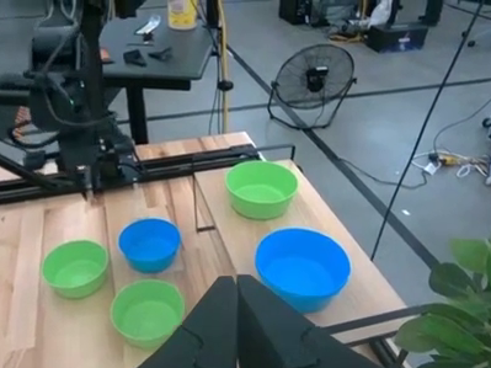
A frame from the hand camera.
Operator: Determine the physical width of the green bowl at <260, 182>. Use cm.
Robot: 11cm
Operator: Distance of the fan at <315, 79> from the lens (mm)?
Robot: Close to 2822mm.
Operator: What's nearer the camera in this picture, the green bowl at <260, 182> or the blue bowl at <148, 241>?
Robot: Looks like the green bowl.
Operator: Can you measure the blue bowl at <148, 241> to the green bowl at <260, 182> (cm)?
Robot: Around 27cm.
